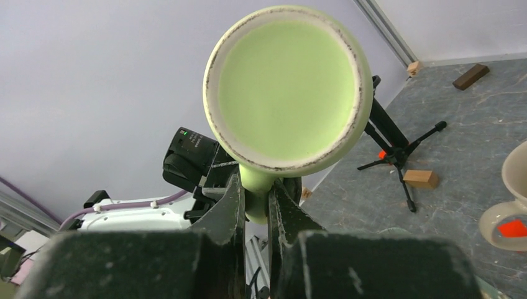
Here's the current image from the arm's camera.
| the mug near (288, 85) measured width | 5.6cm |
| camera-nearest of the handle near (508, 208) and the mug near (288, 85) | The mug |
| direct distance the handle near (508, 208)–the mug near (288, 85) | 30.4cm |
